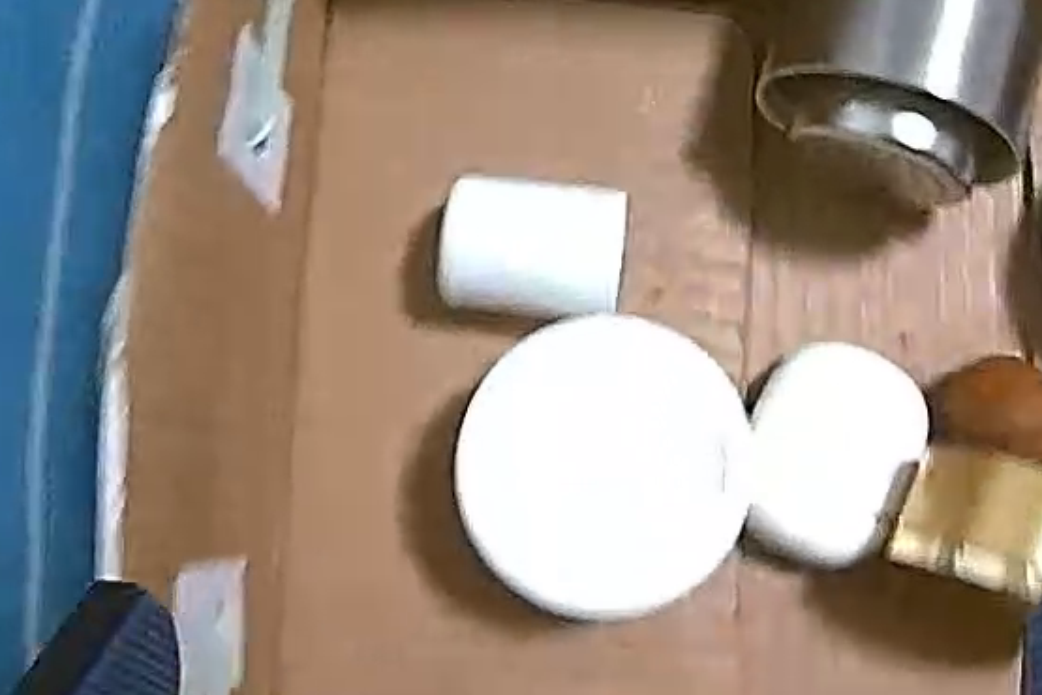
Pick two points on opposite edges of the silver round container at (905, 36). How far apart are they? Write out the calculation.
Actual size ~ 6.4 cm
Edges: (778, 18), (1029, 102)
Apparent size = sqrt((1029 - 778)**2 + (102 - 18)**2) = 265 px
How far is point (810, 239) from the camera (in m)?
0.307
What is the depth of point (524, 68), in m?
0.310
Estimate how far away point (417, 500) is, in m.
0.285
